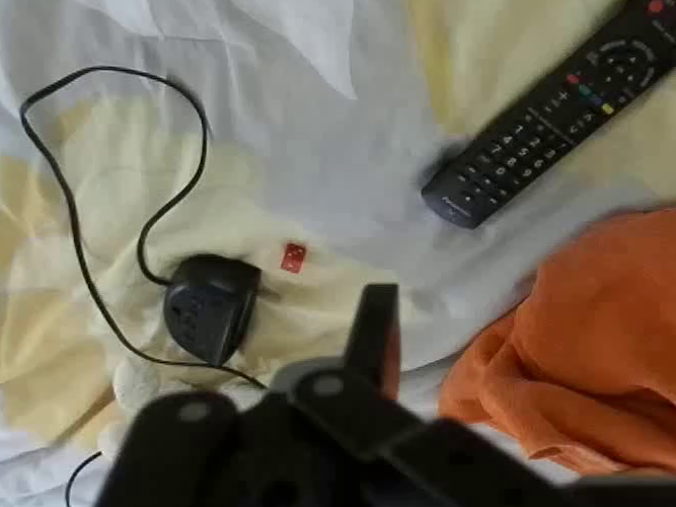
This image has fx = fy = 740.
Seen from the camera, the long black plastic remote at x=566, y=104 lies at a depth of 0.44 meters.
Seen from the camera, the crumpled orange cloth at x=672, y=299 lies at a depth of 0.42 meters.
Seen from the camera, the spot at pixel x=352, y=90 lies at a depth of 0.51 meters.
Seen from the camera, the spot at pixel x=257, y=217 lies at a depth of 0.59 meters.
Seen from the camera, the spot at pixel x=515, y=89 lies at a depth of 0.46 meters.
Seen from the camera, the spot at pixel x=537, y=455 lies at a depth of 0.46 meters.
